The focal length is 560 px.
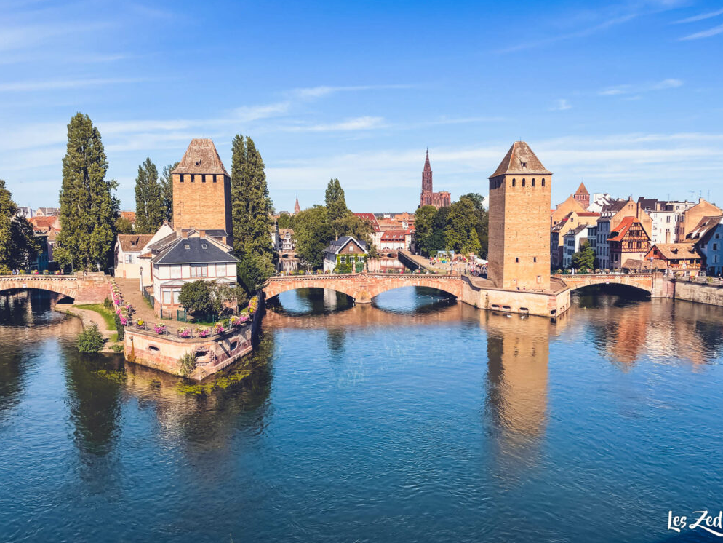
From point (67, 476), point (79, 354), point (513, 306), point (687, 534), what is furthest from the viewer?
point (513, 306)

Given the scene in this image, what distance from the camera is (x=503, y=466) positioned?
98.9 ft

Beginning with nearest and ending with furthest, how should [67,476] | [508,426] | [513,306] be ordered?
[67,476]
[508,426]
[513,306]

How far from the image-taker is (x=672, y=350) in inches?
2112

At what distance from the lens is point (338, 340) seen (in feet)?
195

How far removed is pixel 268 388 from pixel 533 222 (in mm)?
47228

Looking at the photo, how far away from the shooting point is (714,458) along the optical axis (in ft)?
102

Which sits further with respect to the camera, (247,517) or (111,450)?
(111,450)

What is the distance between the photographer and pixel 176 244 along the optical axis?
57.5m

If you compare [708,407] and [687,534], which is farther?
[708,407]

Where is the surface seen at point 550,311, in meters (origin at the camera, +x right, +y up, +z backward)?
(23.83, -5.01, -70.35)

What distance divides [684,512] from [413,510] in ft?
41.6

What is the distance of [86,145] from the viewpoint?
74.9 metres

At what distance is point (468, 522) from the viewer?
25.3 metres

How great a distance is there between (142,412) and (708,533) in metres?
32.7

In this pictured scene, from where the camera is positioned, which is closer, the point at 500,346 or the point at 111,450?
the point at 111,450

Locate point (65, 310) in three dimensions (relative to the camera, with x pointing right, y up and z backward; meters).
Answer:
(-38.86, -5.11, -73.36)

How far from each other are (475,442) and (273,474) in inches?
476

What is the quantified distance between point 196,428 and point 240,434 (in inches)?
117

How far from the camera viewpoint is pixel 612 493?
90.0 ft

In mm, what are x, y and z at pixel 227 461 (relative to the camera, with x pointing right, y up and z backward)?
(-7366, -10412, -30712)

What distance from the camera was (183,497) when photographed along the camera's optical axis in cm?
2716

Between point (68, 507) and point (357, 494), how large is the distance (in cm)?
1367
